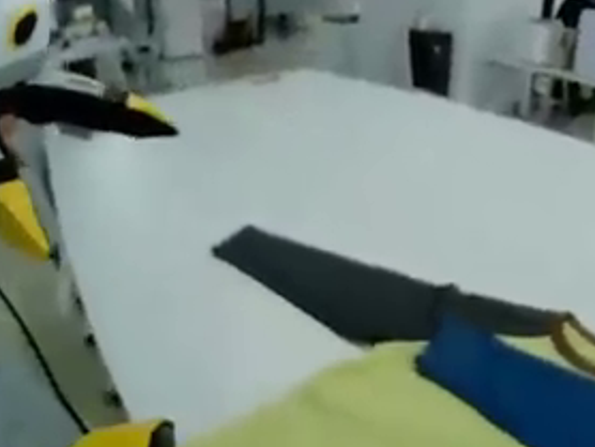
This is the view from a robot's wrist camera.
Prompt: Tell me the distance from the camera to the spot at (589, 11). (in centimetres)
Response: Measured from the camera, the spot at (589, 11) is 192 centimeters away.

Prompt: Can you tell how much farther the camera is from the spot at (238, 37) than from the spot at (373, 1) (centimetres)?
Response: Behind the spot at (373, 1), at a greater camera distance, sits the spot at (238, 37), by 280 centimeters.

Prompt: What's the depth to the spot at (563, 88) (centimetres)?
Response: The distance between the lens and the spot at (563, 88) is 361 centimeters.

Prompt: What distance is the spot at (570, 65) from the camera at (centimetres)?
Response: From where the picture was taken, the spot at (570, 65) is about 224 centimeters away.

Prompt: Can you tell me which is farther away, the spot at (429, 78) or the spot at (270, 22)?
Response: Of the spot at (429, 78) and the spot at (270, 22), the more remote from the camera is the spot at (270, 22).

Prompt: I'm wondering how far the spot at (238, 37) is from the spot at (570, 65). (in centimetres)
Response: The Euclidean distance from the spot at (570, 65) to the spot at (238, 37) measures 475 centimeters.

